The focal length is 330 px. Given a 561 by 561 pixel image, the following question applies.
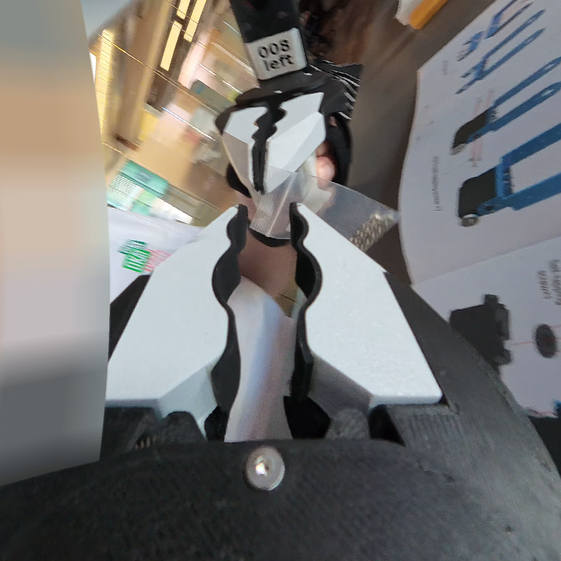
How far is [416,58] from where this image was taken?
27.5cm

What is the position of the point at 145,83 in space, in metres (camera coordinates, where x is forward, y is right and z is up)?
(4.390, -1.939, 2.856)

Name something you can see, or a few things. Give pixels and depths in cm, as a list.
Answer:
- sheet (517, 140): 14.2 cm
- bag (346, 211): 15.1 cm
- grey table (380, 105): 29.8 cm

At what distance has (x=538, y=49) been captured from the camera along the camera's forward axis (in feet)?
0.510

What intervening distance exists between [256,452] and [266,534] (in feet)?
0.033

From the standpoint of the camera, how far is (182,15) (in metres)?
4.063

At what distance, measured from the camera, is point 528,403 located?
0.358 ft

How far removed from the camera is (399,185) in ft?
0.699

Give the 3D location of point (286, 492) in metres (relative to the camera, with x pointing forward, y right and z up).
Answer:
(0.052, 0.001, -0.030)

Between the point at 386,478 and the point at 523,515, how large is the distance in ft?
0.066

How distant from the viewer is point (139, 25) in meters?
3.652

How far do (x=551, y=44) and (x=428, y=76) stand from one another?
10.7 centimetres

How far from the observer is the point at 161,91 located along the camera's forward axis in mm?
4519

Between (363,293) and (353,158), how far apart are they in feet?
0.778

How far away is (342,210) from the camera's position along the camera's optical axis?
152 millimetres
